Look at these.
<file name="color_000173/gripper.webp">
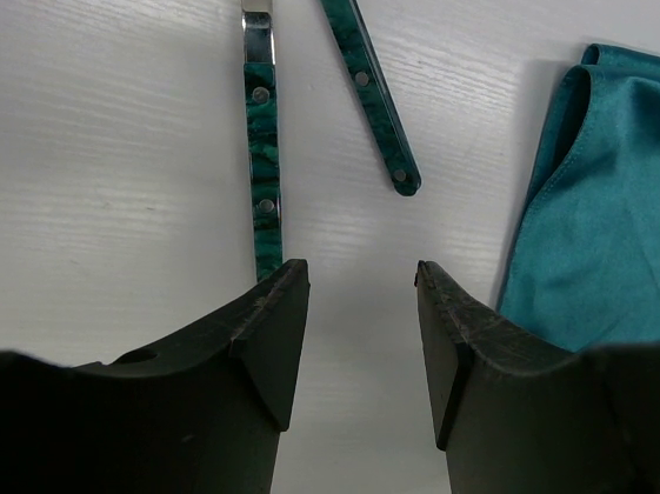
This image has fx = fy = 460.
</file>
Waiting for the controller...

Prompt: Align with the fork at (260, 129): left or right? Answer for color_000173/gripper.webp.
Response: left

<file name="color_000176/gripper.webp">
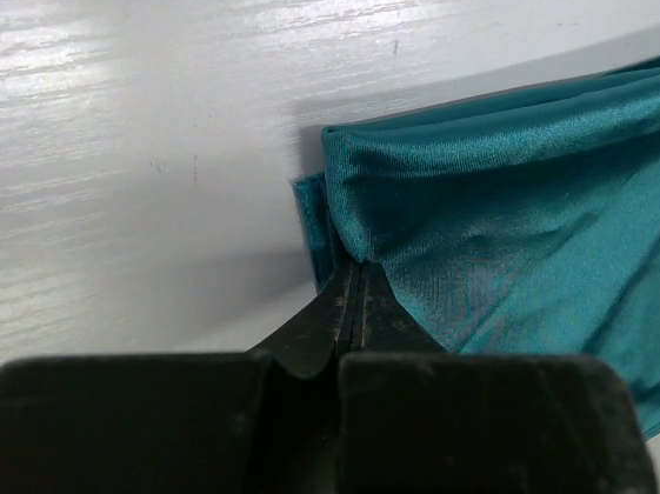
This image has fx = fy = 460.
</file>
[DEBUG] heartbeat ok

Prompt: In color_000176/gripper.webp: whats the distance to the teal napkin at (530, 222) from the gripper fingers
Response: approximately 77 millimetres

